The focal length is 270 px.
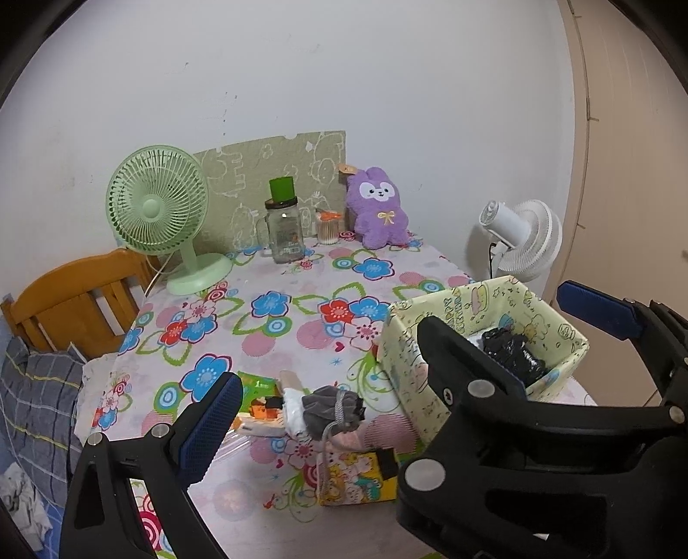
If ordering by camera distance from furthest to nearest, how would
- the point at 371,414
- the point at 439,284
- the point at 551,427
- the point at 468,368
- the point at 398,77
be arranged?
the point at 398,77 → the point at 439,284 → the point at 371,414 → the point at 468,368 → the point at 551,427

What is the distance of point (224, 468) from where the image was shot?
20.5cm

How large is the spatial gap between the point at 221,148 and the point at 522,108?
1001 millimetres

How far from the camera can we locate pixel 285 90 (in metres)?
0.518

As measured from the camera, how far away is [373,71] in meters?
0.540

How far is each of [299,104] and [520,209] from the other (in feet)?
2.425

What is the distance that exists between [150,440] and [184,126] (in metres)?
0.685

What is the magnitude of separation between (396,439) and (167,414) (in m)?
0.286

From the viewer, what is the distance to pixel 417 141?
2.186 feet

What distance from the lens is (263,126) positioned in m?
0.550

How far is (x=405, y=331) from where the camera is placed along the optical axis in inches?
9.20

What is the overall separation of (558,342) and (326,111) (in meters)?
0.667

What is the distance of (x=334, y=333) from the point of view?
38.4 centimetres

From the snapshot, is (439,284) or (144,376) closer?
(144,376)

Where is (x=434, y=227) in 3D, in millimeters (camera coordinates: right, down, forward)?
(292, -171, 820)

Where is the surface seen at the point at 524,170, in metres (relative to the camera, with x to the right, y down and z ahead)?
(0.692, -0.436, 0.797)

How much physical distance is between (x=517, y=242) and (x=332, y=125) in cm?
62.8

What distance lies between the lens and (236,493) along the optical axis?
18.1 centimetres

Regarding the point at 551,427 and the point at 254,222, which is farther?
the point at 254,222

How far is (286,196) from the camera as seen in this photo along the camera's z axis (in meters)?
0.528

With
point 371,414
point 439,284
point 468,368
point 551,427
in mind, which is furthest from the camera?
point 439,284

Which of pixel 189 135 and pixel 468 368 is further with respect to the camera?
pixel 189 135

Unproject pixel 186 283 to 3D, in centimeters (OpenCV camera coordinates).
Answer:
(-34.0, 0.2, 50.7)
